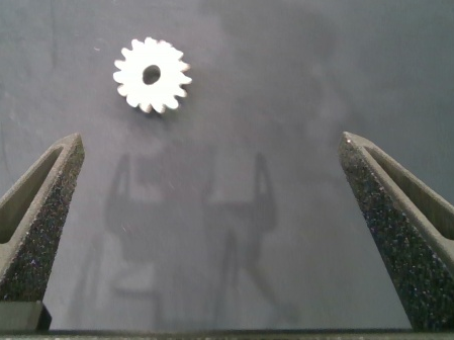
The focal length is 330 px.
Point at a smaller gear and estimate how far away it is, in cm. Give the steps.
Pixel: (150, 76)
Endpoints: (139, 107), (164, 41)
Span in pixels = √((164 - 139)² + (107 - 41)²) = 71 px
Real span ≈ 4.8 cm
Depth = focal length · real span / span in pixels = 330 · 4.8 / 71 = 22.3 cm
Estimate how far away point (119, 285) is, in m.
0.258
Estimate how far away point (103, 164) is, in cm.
25.5
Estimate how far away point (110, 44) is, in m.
0.252
